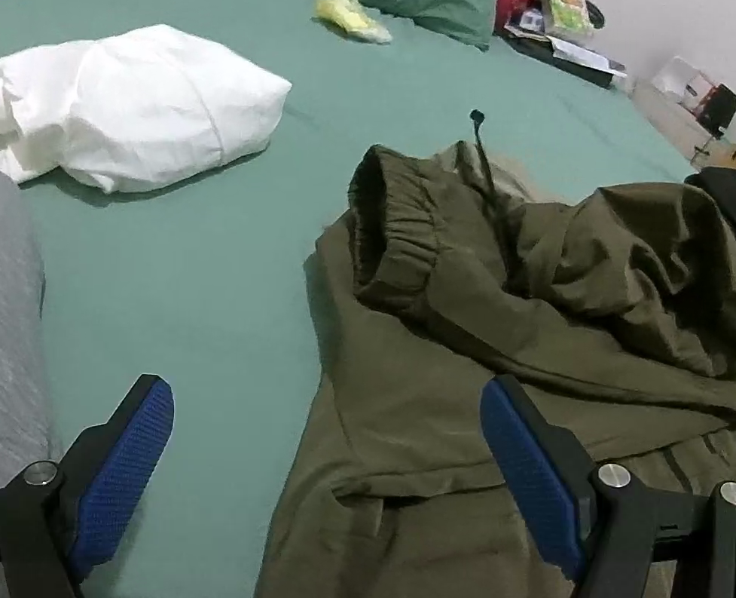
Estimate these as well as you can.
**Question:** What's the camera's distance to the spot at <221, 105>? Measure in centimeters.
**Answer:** 31.4 centimeters

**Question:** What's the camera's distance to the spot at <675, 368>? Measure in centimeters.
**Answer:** 31.3 centimeters

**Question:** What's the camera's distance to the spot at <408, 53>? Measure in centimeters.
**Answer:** 69.2 centimeters

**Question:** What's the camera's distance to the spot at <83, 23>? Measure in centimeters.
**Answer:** 45.9 centimeters

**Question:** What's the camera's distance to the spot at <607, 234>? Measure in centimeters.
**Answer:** 29.5 centimeters

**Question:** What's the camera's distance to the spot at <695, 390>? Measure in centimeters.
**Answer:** 30.7 centimeters

